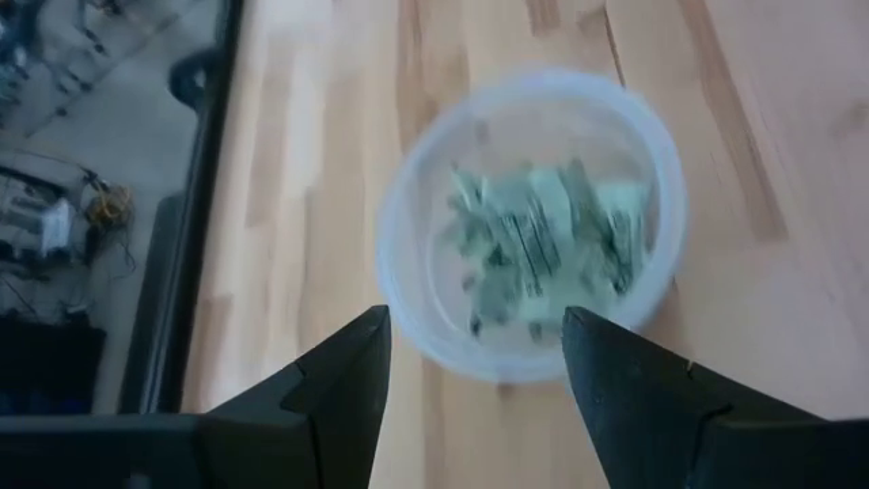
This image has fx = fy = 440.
end effector advance needed to reach the translucent round plastic cup near 557,116 (centimeters) ... 6.6
in-plane offset from the tool axis to the translucent round plastic cup near 557,116 (centimeters; count left and down as positive) ... [-3.2, -4.6]
